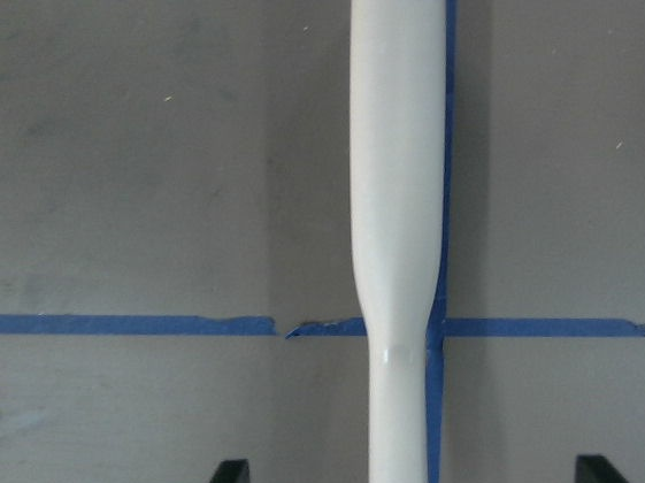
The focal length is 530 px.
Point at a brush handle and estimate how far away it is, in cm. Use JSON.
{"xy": [397, 35], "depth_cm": 21.2}
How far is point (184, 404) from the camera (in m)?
0.28
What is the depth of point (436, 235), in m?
0.22
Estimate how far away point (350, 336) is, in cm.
27.7
